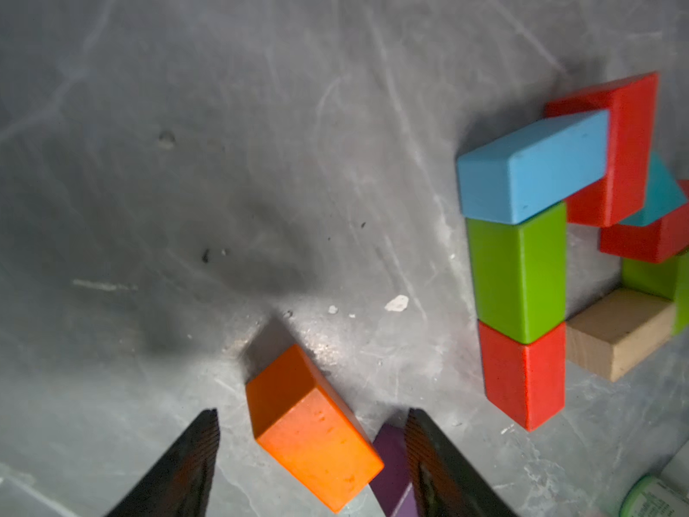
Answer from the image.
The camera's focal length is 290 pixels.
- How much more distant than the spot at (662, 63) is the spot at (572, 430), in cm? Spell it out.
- Seven centimetres.
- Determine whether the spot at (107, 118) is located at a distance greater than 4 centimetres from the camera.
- Yes.
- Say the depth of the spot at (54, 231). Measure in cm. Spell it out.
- Nine centimetres.
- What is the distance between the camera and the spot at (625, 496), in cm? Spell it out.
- Thirty-four centimetres.
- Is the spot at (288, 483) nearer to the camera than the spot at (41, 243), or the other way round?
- The spot at (41, 243).
